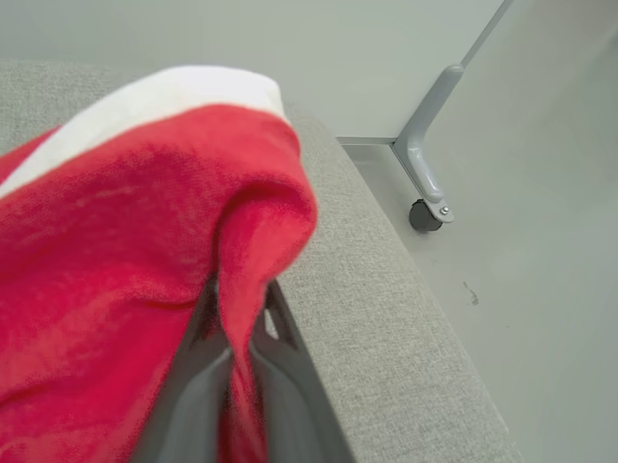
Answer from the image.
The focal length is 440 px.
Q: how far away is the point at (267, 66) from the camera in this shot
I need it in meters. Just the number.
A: 0.659
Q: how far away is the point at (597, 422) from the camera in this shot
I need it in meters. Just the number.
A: 0.715
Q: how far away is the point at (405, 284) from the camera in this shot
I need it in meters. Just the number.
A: 0.258
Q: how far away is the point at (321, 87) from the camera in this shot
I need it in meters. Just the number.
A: 0.739
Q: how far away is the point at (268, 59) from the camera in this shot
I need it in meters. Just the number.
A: 0.654
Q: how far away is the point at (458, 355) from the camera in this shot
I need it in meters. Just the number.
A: 0.238
